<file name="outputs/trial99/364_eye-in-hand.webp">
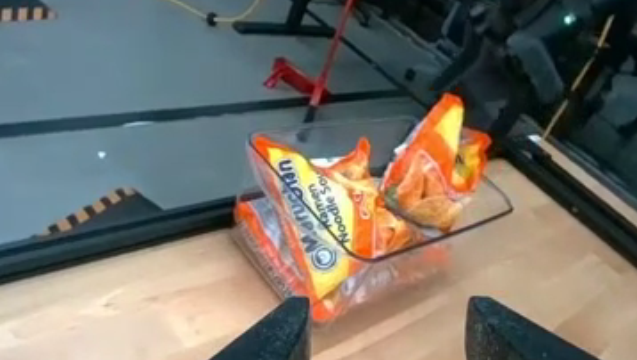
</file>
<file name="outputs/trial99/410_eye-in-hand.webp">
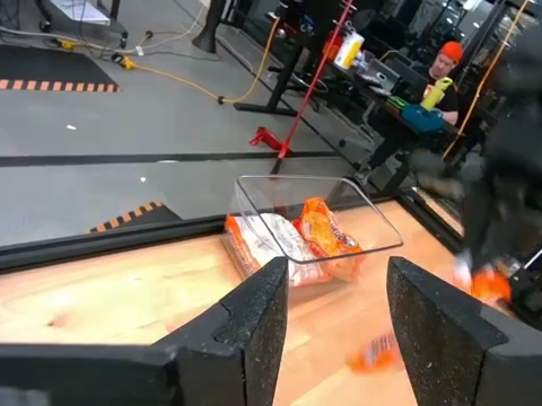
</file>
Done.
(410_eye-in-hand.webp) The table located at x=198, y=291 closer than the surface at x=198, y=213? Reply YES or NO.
YES
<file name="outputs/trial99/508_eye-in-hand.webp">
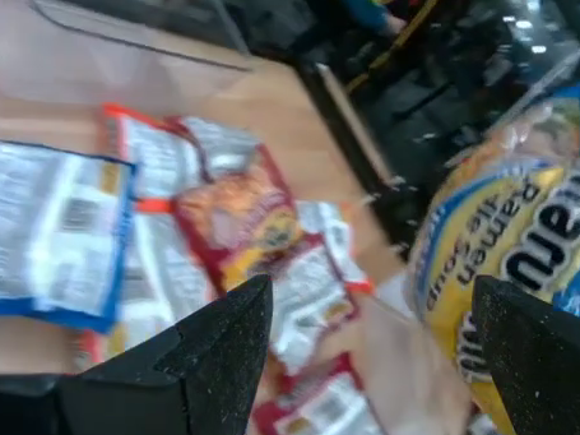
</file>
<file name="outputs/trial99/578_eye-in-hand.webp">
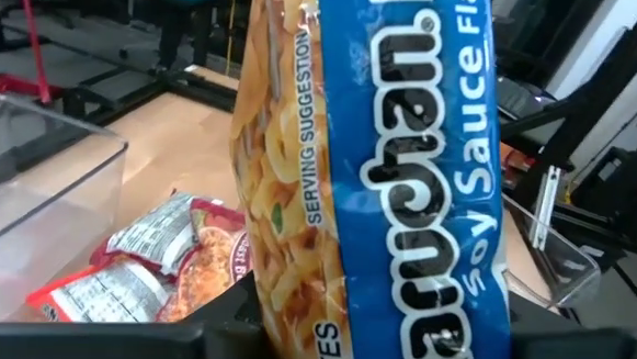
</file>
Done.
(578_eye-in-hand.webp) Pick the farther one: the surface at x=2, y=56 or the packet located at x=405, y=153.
surface at x=2, y=56
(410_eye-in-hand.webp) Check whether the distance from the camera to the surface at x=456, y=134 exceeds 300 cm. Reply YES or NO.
NO
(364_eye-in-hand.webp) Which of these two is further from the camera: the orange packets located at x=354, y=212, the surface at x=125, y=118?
surface at x=125, y=118
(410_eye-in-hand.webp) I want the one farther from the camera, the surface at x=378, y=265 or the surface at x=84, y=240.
surface at x=378, y=265
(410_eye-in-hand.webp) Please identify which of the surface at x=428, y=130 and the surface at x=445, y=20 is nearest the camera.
surface at x=428, y=130
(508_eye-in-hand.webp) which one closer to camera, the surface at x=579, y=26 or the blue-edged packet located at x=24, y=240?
blue-edged packet located at x=24, y=240
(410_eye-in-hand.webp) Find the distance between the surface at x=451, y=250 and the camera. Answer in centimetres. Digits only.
79.4
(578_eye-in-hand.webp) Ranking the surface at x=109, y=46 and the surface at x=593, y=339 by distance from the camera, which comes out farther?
surface at x=109, y=46
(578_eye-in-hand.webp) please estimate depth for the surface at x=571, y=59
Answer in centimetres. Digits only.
290.2
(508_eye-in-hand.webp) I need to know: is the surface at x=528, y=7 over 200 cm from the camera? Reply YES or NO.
YES
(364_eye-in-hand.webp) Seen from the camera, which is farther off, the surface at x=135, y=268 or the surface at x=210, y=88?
surface at x=210, y=88
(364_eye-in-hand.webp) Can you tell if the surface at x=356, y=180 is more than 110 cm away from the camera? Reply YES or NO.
NO
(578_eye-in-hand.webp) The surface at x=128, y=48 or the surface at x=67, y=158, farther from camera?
surface at x=128, y=48
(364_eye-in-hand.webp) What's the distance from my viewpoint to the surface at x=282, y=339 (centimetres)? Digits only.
8.4
